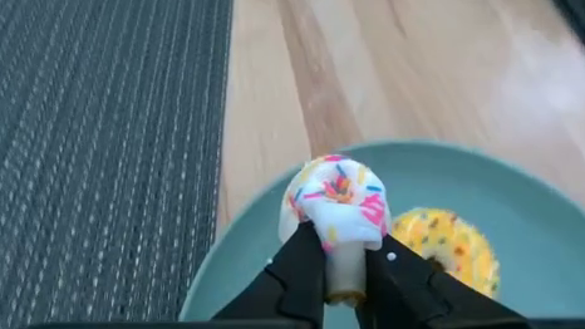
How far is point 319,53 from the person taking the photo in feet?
0.768

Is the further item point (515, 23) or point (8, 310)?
point (515, 23)

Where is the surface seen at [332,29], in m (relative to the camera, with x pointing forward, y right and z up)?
(0.244, 0.024, 0.081)

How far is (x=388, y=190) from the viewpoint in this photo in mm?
186

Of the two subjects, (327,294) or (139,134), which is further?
(139,134)

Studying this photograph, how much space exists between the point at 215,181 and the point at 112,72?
8.5 cm

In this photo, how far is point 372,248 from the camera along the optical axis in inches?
3.40

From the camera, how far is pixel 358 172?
0.110m

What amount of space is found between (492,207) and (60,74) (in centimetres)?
22.4

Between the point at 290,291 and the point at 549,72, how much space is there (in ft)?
0.826

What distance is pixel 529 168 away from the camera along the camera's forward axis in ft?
0.689

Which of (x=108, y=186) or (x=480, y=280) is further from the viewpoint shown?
(x=108, y=186)

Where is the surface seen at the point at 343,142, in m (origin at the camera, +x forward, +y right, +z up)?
(0.205, 0.026, 0.011)

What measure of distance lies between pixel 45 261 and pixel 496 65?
0.842 feet

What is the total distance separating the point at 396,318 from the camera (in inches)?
2.75

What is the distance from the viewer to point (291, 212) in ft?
0.360

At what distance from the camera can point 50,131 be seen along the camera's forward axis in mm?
191
